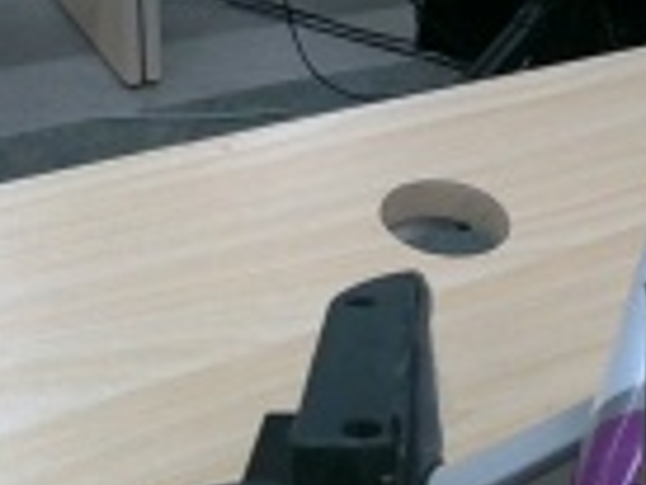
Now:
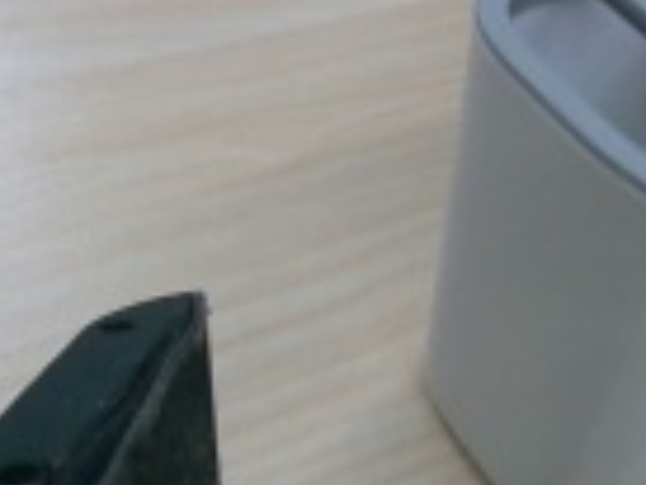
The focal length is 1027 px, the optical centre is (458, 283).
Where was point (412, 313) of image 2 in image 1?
out of view
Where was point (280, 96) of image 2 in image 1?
out of view
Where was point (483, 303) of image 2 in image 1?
out of view
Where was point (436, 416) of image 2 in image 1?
out of view
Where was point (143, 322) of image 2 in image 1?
on the gripper
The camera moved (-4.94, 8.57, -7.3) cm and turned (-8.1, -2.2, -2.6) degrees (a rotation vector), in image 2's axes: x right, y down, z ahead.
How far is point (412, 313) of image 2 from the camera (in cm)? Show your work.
Match in image 1: out of view, so can't triangulate
Depth by eye ≈ 28.4 cm
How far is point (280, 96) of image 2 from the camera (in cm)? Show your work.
Match in image 1: out of view, so can't triangulate
Depth by eye ≈ 34.0 cm
